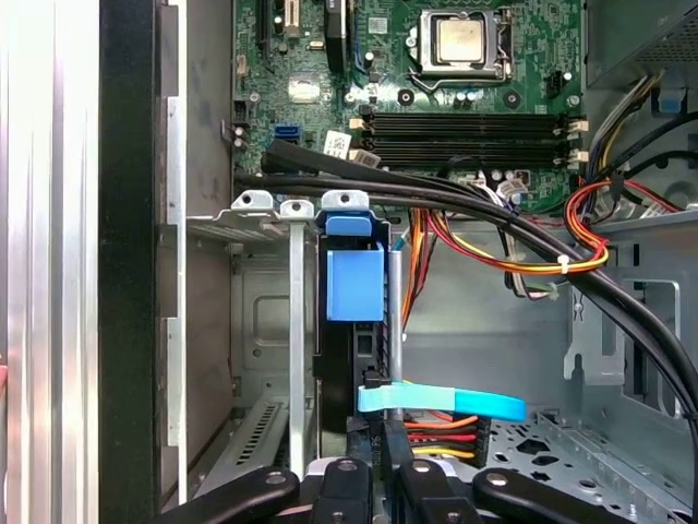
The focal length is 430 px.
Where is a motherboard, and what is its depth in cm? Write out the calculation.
Location: (410, 86)
Edge pixels: (233, 105), (581, 105)
Apparent size = 581 − 233 = 348 px
True size ≈ 24.3 cm
Depth = focal length × true size ÷ apparent size = 430 × 24.3 ÷ 348 = 30.0 cm
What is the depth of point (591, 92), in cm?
31.2
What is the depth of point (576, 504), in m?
0.095
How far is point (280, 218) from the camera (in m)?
0.160
